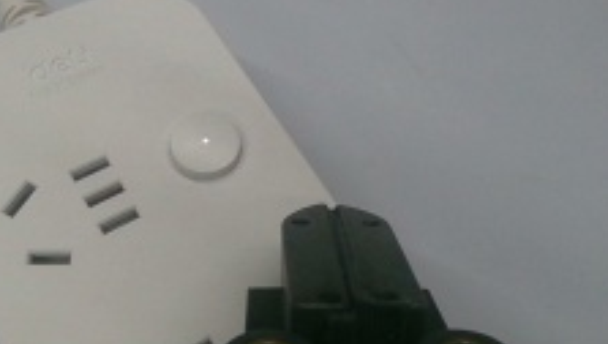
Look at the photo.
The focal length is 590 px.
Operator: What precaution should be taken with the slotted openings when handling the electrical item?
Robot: Avoid inserting anything conductive
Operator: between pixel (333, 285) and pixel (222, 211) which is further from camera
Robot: Pixel (222, 211) is farther.
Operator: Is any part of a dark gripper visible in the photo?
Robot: Yes, a dark gripper is visible at the bottom edge.
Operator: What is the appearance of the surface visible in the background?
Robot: Plain, smooth and greyish
